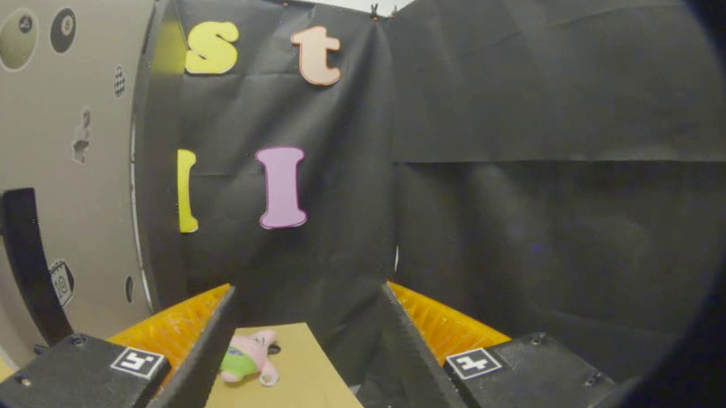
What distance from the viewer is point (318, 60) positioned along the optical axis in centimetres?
103.2

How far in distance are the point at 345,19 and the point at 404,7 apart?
0.27 m

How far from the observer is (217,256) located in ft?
3.13

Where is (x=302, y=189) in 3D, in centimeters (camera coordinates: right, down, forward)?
(-22.0, -5.8, 106.6)

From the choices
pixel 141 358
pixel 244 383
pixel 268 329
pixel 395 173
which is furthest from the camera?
pixel 395 173

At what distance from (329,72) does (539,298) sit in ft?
3.79

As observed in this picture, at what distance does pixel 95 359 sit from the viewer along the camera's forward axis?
0.05 metres

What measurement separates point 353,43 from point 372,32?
13.4 centimetres

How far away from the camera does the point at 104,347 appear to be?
0.194 ft

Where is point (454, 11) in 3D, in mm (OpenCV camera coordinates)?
(369, -749, 799)

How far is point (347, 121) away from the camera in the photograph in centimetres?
112.2

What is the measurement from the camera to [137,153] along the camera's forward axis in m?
0.37

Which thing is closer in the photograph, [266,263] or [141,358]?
[141,358]

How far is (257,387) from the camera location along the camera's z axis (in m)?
0.58

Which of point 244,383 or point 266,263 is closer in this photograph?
point 244,383

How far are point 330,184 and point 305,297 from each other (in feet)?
1.74

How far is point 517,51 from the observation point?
65.6 centimetres
